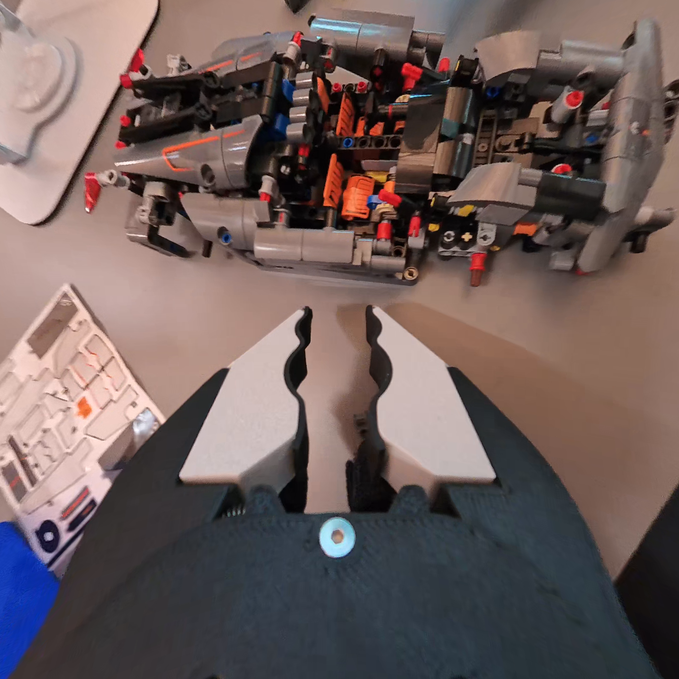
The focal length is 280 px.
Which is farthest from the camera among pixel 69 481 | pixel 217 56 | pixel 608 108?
pixel 69 481

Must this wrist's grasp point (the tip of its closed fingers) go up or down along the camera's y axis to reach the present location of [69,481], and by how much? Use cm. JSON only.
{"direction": "down", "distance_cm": 12.0}

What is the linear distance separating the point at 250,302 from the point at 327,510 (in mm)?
136

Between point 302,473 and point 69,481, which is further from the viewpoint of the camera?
point 69,481

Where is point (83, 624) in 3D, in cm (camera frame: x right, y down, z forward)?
(-3.9, 4.3, 4.3)

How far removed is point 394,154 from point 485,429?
0.130m

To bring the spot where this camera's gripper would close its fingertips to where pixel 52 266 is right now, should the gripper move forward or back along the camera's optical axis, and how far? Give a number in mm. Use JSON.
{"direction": "forward", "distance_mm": 85}

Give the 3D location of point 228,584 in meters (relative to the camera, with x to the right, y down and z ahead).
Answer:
(-0.017, 0.038, 0.044)

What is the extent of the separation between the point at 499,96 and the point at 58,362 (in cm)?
33.3

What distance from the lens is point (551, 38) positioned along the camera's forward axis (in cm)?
11.3

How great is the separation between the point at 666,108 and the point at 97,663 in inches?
9.32

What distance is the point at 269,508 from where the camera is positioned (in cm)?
5.6

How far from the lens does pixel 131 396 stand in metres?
0.203

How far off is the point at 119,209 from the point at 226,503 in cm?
26.2

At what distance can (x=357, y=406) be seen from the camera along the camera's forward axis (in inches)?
6.56

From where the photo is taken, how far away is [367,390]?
0.166 meters

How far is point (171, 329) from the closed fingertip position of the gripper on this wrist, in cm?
13.0

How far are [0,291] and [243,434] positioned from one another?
1.086 ft

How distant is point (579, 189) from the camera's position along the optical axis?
10.9 centimetres

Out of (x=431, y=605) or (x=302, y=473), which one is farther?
(x=302, y=473)

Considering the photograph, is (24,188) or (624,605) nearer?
(624,605)

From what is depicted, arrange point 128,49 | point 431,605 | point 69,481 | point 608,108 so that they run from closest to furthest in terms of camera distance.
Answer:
point 431,605 → point 608,108 → point 69,481 → point 128,49

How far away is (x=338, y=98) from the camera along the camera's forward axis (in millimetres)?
144

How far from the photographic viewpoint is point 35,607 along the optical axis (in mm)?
186

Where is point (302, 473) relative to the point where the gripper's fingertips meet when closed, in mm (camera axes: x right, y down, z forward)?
(-22, 95, 18)

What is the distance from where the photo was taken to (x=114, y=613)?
0.041m

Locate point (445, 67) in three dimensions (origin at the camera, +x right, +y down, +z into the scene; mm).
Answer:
(52, -134, 140)
